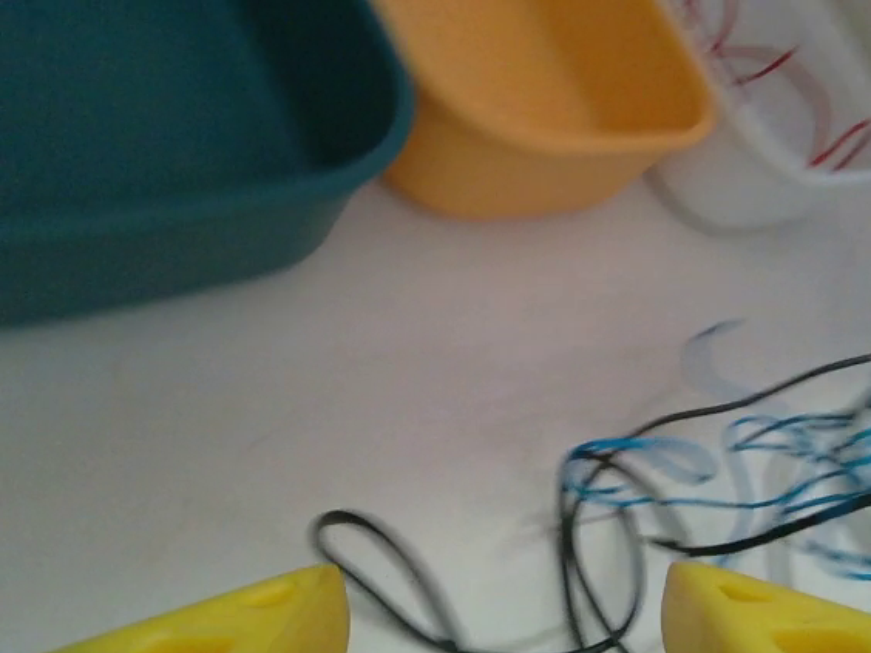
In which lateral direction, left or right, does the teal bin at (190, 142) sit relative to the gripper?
Left.

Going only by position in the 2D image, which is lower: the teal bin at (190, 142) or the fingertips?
The fingertips.

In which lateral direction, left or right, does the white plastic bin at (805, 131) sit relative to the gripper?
Right.

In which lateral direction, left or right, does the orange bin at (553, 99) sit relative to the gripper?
Right.

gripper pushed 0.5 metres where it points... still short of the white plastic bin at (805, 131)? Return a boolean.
False

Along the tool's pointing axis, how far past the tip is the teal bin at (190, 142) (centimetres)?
16 centimetres.

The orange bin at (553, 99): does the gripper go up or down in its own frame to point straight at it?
Up.

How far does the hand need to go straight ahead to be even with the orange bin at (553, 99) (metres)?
0.29 metres.

